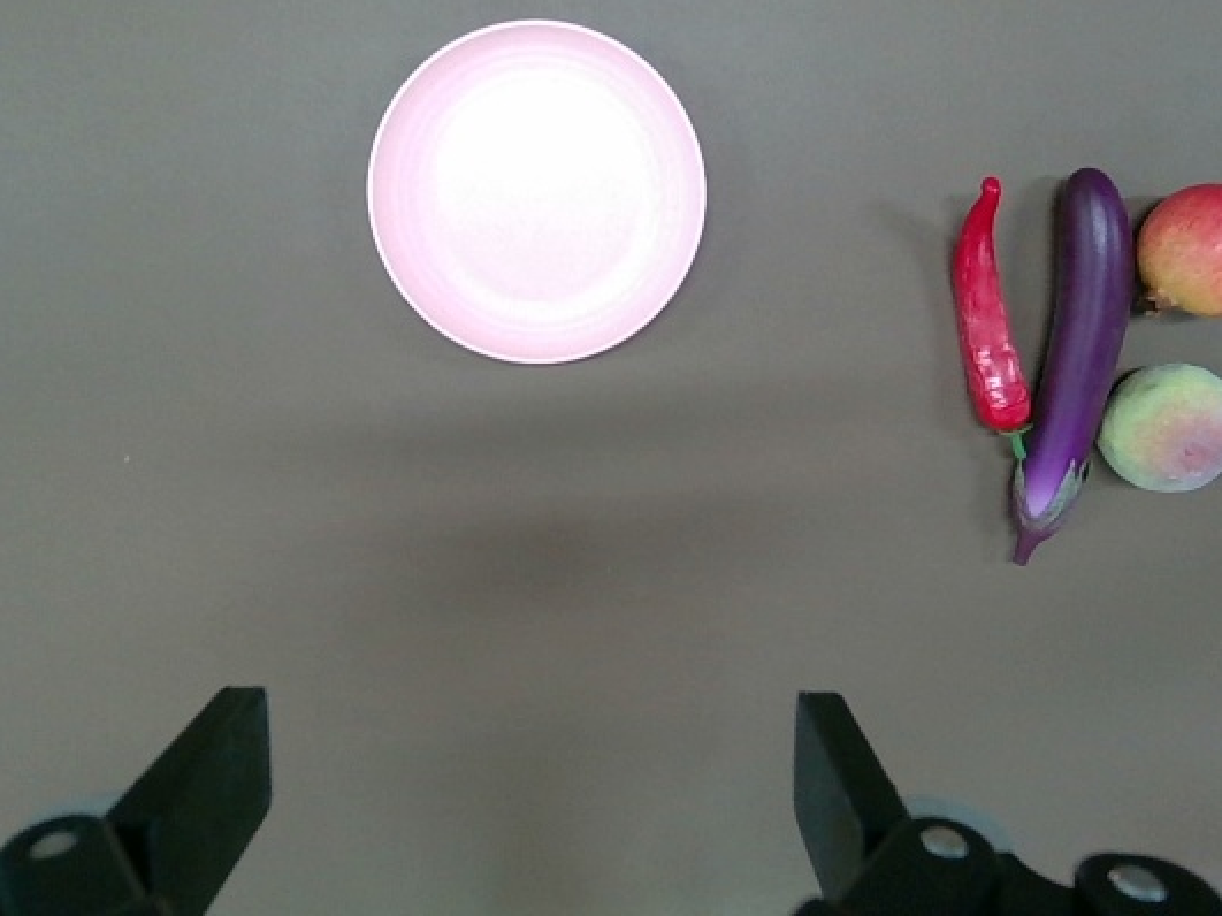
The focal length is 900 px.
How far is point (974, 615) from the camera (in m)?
0.598
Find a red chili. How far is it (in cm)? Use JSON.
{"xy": [986, 311], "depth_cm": 54.3}
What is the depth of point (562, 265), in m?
0.547
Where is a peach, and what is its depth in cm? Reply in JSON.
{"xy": [1174, 426], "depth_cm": 52.2}
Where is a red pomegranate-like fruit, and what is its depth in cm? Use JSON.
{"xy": [1216, 249], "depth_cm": 50.6}
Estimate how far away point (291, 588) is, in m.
0.587
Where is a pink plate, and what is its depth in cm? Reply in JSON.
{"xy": [537, 192], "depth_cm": 53.9}
